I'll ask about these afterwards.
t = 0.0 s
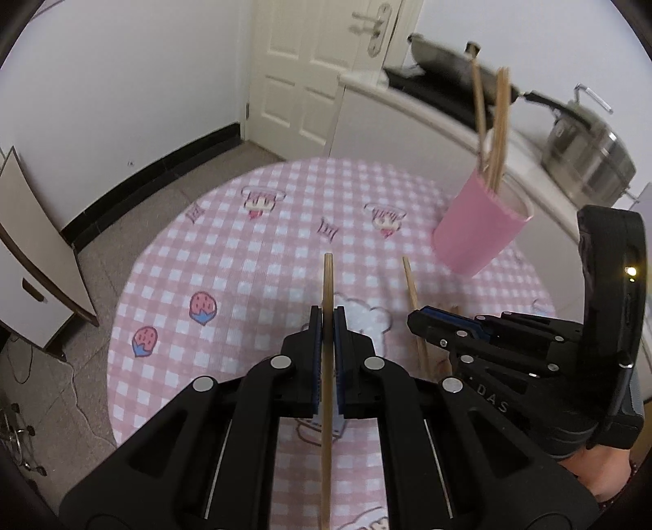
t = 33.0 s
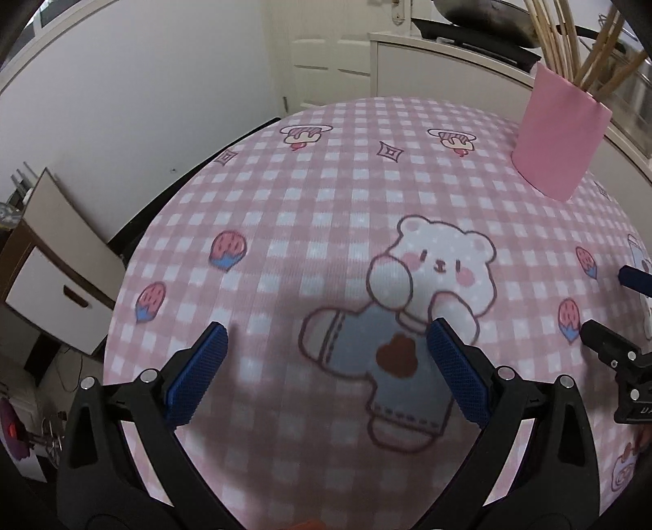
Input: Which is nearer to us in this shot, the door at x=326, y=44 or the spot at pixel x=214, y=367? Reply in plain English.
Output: When the door at x=326, y=44 and the spot at pixel x=214, y=367 are compared by distance to the camera, the closer is the spot at pixel x=214, y=367.
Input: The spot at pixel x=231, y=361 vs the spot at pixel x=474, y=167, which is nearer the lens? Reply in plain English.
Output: From the camera's viewpoint, the closer of the spot at pixel x=231, y=361 and the spot at pixel x=474, y=167 is the spot at pixel x=231, y=361.
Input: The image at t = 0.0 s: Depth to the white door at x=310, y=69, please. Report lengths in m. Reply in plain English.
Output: Along the camera's viewing axis, the white door at x=310, y=69 is 0.974 m out.
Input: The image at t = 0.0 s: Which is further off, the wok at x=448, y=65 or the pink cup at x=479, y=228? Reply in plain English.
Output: Given the wok at x=448, y=65 and the pink cup at x=479, y=228, the farther one from the lens is the wok.
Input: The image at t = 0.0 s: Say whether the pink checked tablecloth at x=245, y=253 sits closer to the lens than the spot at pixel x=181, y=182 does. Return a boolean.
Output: True
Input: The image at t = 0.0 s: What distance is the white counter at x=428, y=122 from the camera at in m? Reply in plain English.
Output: The scene depth at the white counter at x=428, y=122 is 0.421 m.
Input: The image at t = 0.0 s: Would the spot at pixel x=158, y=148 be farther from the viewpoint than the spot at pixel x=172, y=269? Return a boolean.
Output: True
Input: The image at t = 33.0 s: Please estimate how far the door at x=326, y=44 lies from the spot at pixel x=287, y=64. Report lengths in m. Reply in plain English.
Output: The actual distance between the door at x=326, y=44 and the spot at pixel x=287, y=64 is close to 0.322 m.
